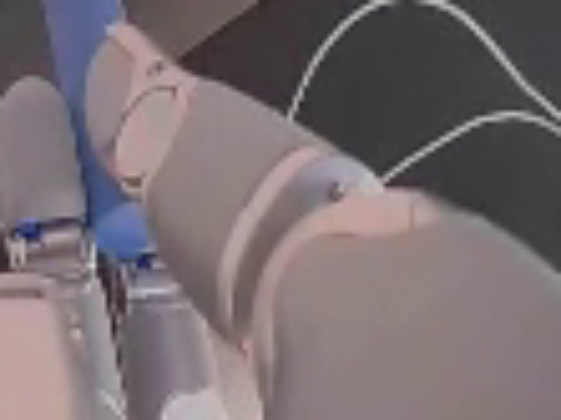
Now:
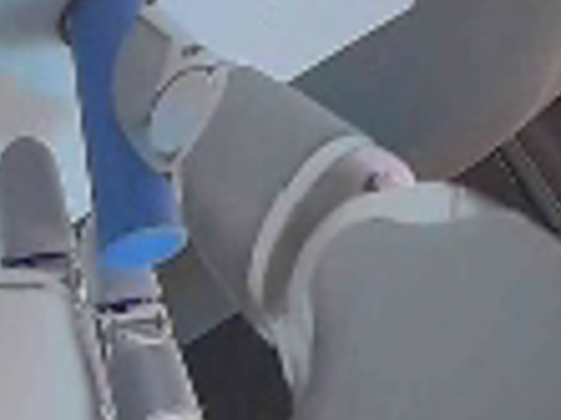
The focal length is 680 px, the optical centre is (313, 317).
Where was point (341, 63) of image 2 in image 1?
out of view
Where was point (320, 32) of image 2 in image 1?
out of view
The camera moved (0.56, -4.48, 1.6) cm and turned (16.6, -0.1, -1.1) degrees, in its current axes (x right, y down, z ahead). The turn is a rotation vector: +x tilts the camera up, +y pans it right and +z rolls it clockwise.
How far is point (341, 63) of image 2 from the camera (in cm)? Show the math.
Same point in image 1: out of view, so can't triangulate
Depth ≈ 23.9 cm
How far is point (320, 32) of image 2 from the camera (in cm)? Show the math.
Same point in image 1: out of view, so can't triangulate
Depth ≈ 20.8 cm
